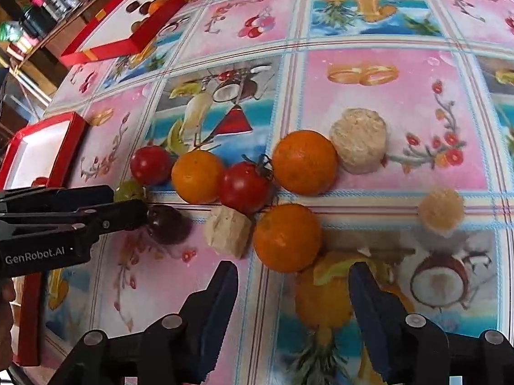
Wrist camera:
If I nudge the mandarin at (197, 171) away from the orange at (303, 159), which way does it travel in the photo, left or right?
left
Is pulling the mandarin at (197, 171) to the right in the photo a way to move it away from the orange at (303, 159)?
no
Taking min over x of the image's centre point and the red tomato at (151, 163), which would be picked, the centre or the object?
the object
